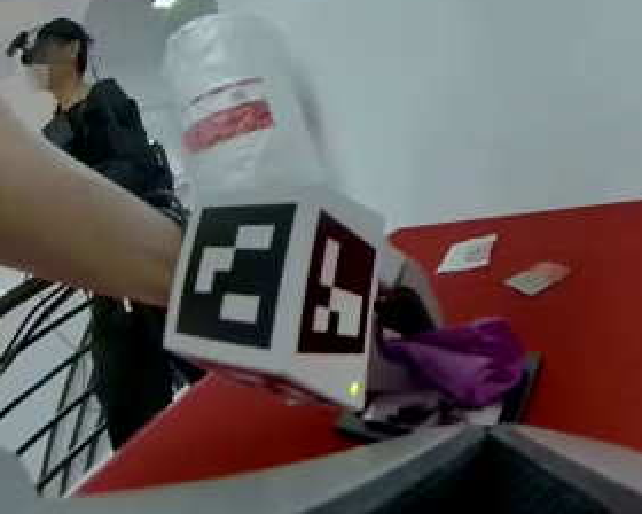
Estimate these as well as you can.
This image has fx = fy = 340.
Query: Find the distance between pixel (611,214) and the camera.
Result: Approx. 43 centimeters
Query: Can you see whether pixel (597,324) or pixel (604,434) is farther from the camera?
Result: Pixel (597,324)
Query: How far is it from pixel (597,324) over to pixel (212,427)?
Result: Approx. 43 centimeters
